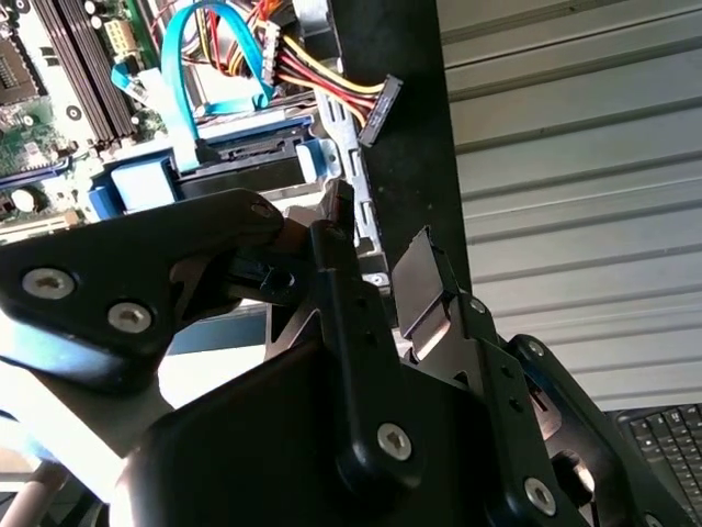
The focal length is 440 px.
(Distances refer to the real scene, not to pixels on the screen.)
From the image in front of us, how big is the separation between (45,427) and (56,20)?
340mm

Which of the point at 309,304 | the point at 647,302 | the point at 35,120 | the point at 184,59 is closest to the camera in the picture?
the point at 309,304

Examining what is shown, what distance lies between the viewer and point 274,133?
194 mm

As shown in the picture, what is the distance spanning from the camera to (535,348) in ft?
0.394

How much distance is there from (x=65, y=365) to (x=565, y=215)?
1.196 feet

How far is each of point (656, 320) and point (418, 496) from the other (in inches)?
16.34

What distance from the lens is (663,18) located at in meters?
0.282

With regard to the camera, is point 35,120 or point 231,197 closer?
point 231,197

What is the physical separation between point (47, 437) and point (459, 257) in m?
0.155

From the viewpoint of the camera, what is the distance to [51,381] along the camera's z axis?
0.210ft

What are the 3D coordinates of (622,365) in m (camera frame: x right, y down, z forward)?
(0.261, 0.099, 0.411)

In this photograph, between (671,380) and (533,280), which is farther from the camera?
(671,380)

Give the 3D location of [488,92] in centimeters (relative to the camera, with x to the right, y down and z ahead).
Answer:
(10.1, -12.2, 31.4)

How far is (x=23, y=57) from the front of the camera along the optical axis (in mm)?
314

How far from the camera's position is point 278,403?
6.9 cm

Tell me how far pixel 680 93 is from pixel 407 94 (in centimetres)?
26.2

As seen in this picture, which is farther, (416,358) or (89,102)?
(89,102)

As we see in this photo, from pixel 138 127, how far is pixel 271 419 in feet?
1.073

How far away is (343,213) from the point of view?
0.135 meters

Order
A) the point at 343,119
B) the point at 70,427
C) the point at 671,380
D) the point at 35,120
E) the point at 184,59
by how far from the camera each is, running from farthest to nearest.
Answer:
1. the point at 671,380
2. the point at 35,120
3. the point at 184,59
4. the point at 343,119
5. the point at 70,427

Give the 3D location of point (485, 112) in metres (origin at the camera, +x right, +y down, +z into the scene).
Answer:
(0.101, -0.110, 0.321)

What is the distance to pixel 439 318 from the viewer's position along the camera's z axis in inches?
4.83

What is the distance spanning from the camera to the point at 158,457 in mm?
54
